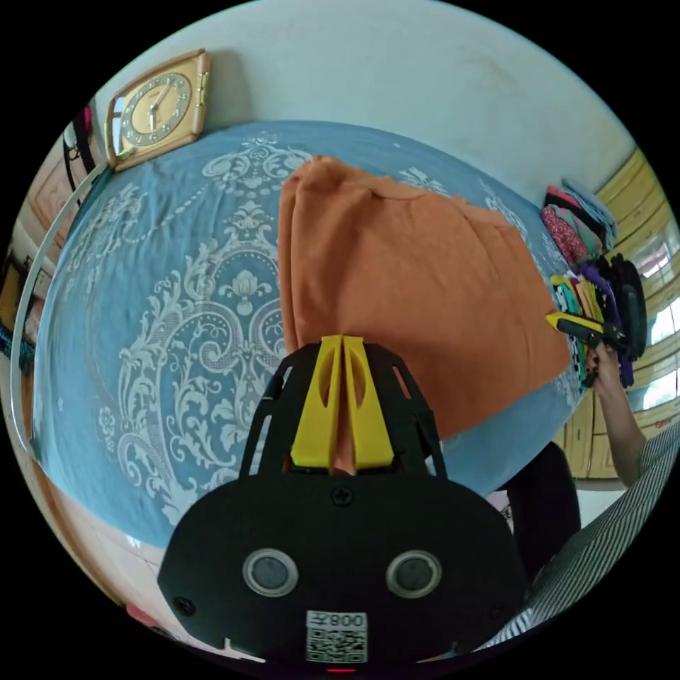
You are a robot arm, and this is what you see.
<question>Estimate the distance between the camera and the point at (284, 261). Answer in cm.</question>
<answer>19.7 cm</answer>
<question>closer one? the point at (404, 206) / the point at (306, 285)</question>
<answer>the point at (306, 285)</answer>
<question>How far off is the point at (495, 244) from whoever took this picture, in cm?</question>
<answer>30.6 cm</answer>
